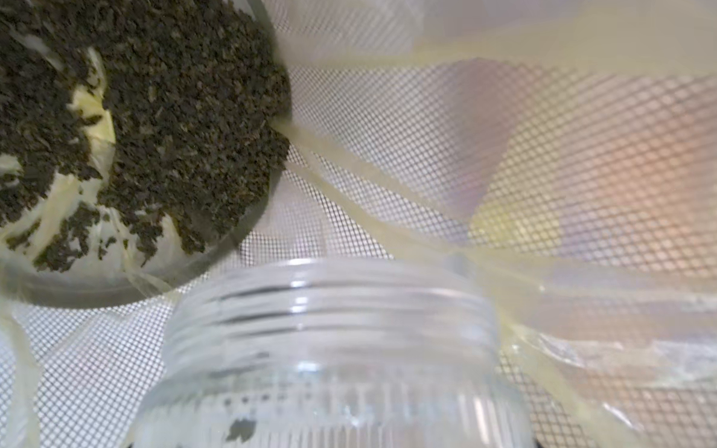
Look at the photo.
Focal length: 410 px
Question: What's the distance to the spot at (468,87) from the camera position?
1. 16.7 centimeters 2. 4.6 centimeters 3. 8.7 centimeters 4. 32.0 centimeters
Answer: 1

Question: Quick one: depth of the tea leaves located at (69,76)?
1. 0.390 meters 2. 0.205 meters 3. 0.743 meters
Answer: 2

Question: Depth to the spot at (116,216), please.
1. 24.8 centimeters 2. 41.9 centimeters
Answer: 1

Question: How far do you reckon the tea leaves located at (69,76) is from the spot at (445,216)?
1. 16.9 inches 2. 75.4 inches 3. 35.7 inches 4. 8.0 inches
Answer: 4

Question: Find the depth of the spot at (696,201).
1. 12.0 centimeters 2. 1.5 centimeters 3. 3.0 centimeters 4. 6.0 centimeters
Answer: 1

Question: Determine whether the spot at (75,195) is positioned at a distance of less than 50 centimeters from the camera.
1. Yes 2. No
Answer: 1

